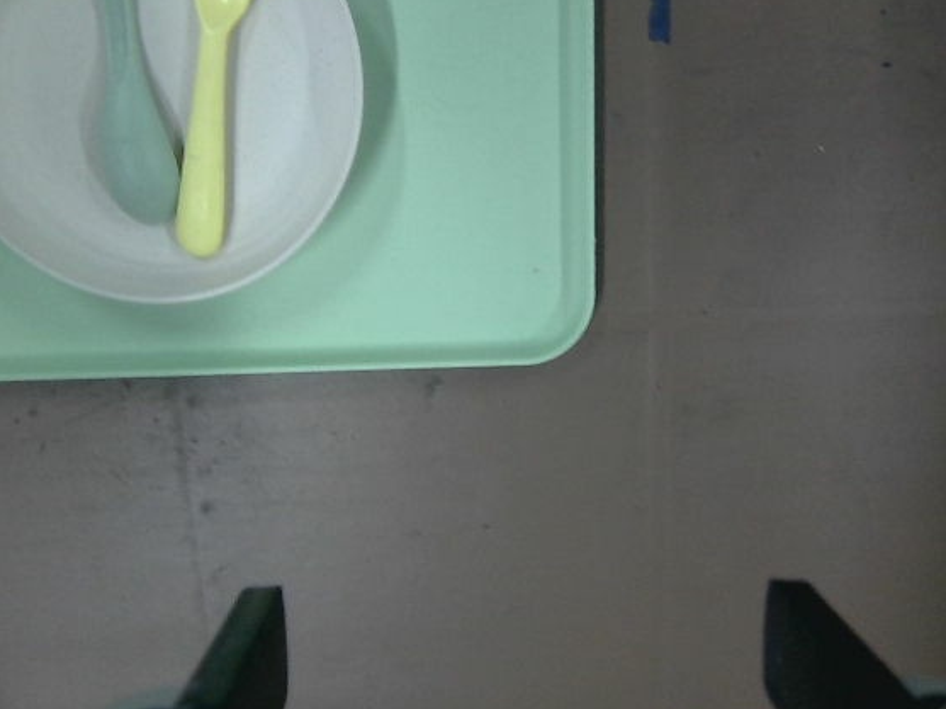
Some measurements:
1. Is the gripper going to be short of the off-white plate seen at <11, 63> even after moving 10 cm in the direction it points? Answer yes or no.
yes
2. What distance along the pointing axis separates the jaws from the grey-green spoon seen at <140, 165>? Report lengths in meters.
0.219 m
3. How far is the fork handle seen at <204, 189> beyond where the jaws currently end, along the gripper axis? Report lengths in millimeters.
217 mm
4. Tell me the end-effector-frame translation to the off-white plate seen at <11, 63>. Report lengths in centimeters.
left 22.2 cm, then up 15.4 cm, then forward 21.6 cm
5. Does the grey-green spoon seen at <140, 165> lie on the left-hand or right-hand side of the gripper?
left
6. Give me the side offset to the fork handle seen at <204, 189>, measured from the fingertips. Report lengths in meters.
left 0.134 m
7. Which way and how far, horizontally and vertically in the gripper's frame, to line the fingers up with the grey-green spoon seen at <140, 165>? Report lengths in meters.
left 0.165 m, then up 0.108 m
